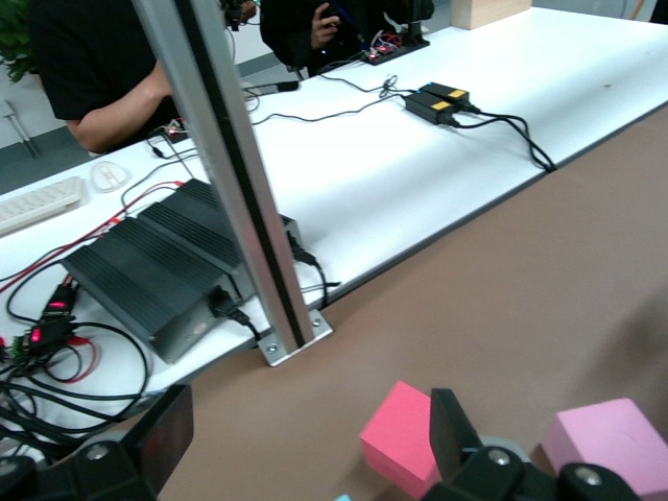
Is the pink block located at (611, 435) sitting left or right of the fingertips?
right
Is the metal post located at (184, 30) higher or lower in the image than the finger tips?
higher
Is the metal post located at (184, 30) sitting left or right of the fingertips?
left
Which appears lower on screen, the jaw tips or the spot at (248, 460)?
the spot at (248, 460)
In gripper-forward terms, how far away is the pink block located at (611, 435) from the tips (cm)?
about 13.0 centimetres
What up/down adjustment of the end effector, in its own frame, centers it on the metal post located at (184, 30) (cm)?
up by 18.6 centimetres
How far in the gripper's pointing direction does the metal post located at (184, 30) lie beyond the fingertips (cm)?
about 8.5 centimetres
